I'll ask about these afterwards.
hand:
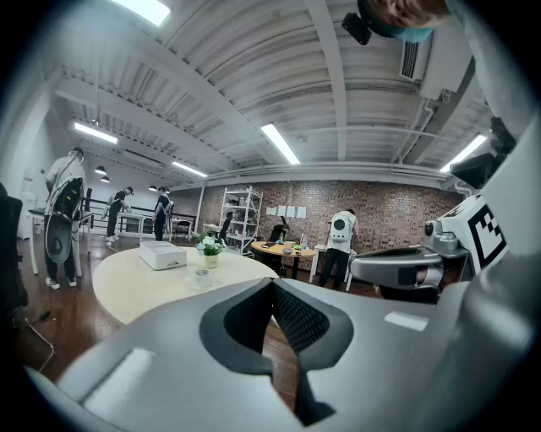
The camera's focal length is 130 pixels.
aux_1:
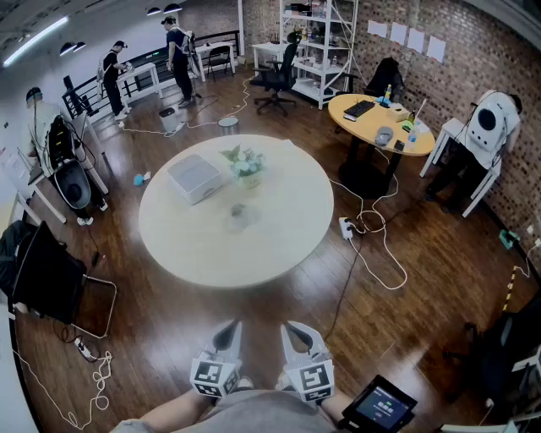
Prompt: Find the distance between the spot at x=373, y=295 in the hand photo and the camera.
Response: About 1.68m.

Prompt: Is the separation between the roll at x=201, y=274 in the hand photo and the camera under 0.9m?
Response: Yep.

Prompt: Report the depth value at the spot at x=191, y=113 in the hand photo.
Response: 1.89m, roughly.

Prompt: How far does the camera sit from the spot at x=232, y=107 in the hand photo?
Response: 1.76m, roughly.

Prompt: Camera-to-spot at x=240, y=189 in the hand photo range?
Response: About 4.17m.

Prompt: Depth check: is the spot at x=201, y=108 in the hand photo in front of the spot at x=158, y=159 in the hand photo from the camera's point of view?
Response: Yep.

